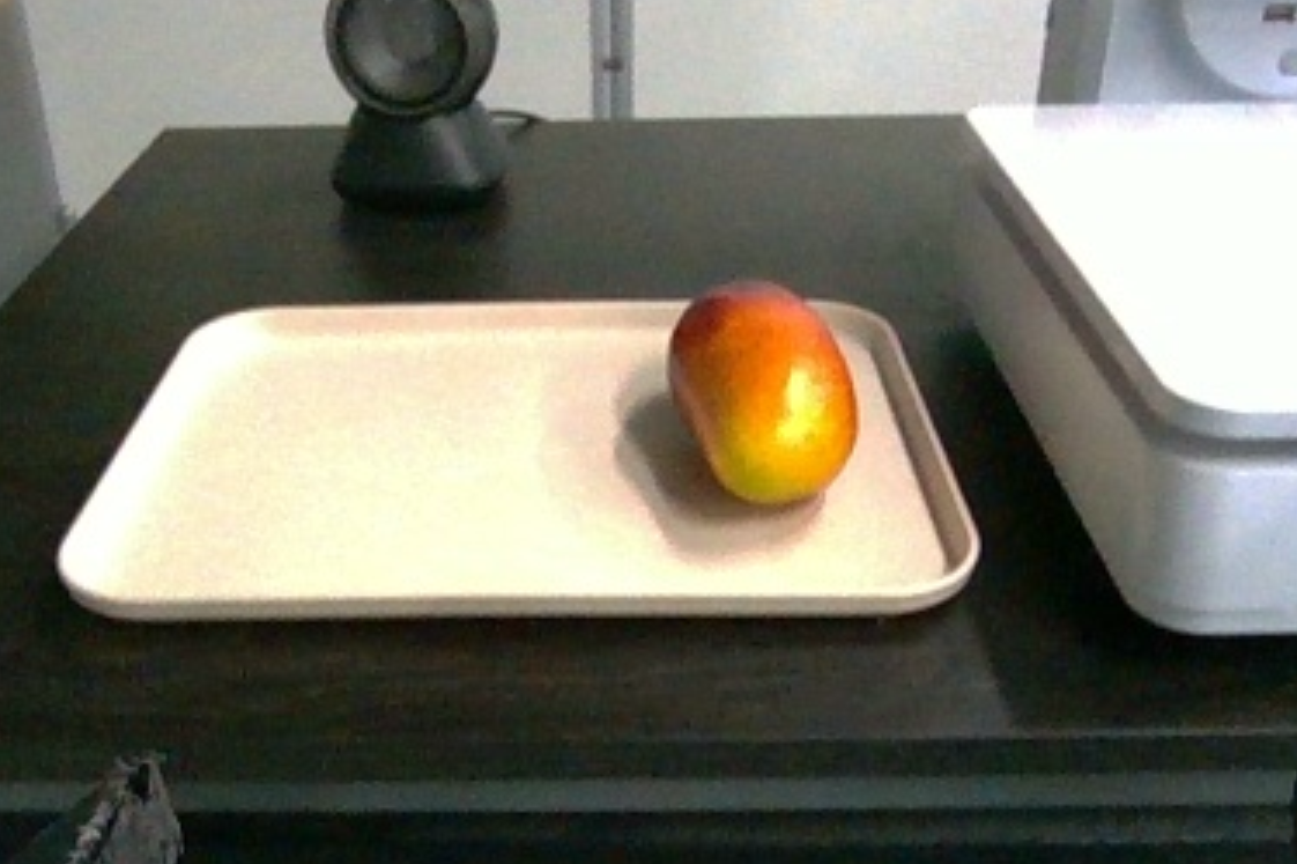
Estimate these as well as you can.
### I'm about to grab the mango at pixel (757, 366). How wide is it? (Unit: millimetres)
59 mm.

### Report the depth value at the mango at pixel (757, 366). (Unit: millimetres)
474 mm.

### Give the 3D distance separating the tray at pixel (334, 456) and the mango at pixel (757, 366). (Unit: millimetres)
166 mm.

